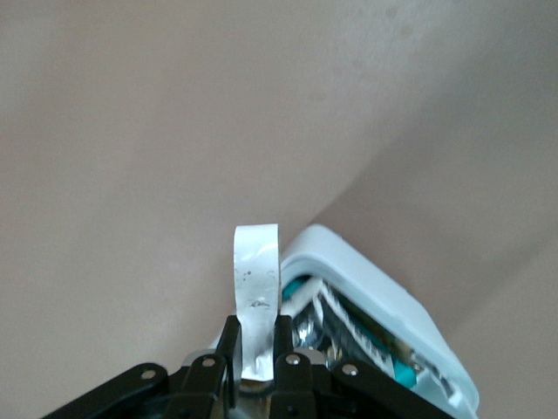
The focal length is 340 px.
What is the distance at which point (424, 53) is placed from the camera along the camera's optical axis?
0.921ft

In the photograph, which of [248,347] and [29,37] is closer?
[248,347]

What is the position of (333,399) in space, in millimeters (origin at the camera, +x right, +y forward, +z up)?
(16, 105, -59)

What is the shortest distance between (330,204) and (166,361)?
0.253 m

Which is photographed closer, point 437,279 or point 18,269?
point 437,279

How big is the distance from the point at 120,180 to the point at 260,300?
26.1 centimetres

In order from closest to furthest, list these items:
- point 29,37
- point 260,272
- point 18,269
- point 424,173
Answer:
1. point 260,272
2. point 424,173
3. point 29,37
4. point 18,269

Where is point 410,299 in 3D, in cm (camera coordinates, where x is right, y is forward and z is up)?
(10.7, 27.9, -7.4)

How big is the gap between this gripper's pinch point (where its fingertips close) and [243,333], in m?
0.016

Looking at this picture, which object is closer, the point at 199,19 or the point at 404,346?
the point at 404,346

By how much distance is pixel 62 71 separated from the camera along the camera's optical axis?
1.103ft

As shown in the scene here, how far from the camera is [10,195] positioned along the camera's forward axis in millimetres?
373

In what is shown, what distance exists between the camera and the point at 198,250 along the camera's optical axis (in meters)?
0.344

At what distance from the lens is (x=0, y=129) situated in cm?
36.0

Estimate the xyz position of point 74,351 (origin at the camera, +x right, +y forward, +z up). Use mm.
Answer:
(-244, 394, -166)

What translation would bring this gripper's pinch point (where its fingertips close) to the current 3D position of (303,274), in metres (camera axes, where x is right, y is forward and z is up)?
(0.024, 0.039, 0.022)

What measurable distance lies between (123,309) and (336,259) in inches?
10.67

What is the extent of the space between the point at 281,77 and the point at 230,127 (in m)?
0.065

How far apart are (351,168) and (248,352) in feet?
0.664

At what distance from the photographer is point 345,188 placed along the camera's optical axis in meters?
0.310

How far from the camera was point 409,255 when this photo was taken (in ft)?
1.022

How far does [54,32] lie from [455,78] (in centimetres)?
37.9

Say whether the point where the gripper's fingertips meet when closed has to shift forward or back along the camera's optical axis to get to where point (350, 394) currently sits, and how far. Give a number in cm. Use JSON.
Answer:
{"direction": "back", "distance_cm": 6.3}

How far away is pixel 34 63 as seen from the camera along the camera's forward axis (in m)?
0.340

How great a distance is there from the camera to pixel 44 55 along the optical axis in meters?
0.337

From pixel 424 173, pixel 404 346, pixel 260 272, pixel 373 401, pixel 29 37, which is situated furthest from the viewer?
pixel 29 37

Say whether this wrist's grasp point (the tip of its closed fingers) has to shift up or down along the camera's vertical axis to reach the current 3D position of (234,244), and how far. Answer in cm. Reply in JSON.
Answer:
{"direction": "up", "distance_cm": 4.5}
